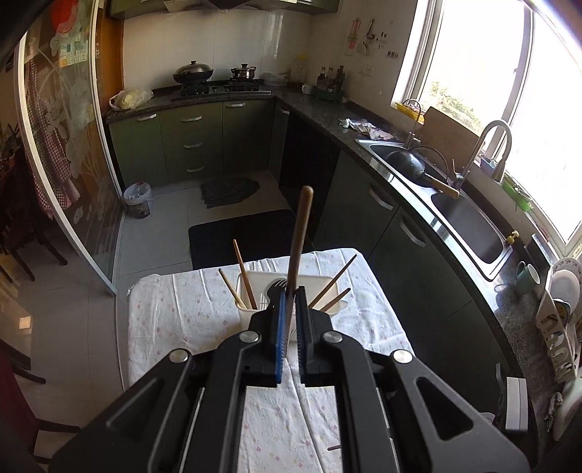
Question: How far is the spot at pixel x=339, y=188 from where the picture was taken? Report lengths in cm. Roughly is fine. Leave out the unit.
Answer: 104

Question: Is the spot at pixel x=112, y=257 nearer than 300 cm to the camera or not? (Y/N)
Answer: Y

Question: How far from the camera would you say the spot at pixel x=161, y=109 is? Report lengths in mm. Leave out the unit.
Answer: 1171

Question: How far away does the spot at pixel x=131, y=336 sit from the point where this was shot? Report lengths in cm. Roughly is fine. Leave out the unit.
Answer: 35

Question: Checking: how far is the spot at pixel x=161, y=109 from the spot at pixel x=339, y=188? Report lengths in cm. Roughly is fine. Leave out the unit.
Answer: 131

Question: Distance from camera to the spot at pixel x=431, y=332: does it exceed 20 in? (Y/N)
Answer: Y

